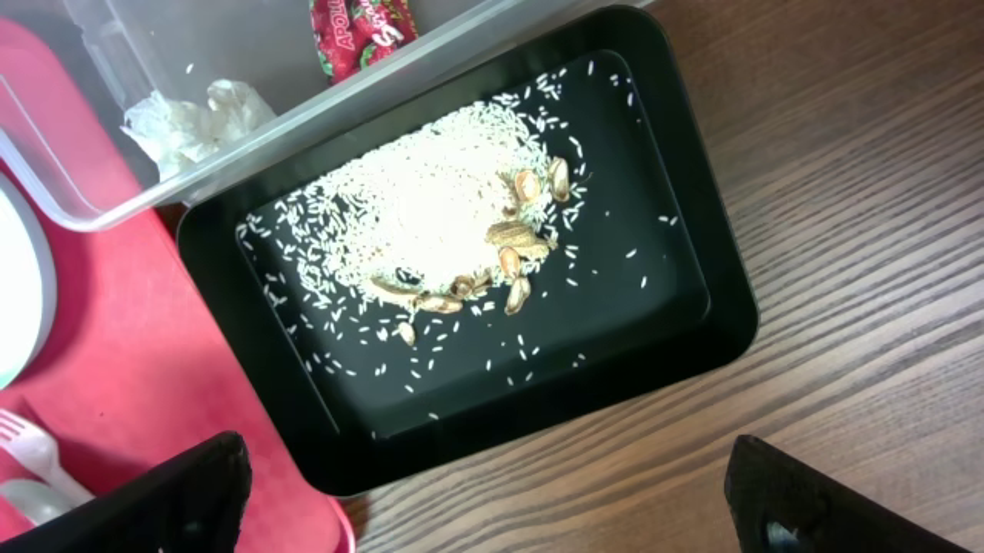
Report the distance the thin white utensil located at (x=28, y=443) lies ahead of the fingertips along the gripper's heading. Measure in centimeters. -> 18.7 cm.
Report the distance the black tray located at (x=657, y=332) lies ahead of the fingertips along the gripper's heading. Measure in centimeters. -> 18.4 cm.
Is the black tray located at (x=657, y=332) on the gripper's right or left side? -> Right.
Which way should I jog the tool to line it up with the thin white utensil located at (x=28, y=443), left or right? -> Left.
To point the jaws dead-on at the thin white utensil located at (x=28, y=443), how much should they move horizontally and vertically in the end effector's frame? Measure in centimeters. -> Left: 31.7 cm, then down: 17.5 cm.
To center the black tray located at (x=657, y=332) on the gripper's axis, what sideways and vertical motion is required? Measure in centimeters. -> Right: 10.0 cm, then down: 8.3 cm.
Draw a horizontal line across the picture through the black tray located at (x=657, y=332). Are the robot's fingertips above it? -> No.
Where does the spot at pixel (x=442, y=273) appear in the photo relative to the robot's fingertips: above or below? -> Above.
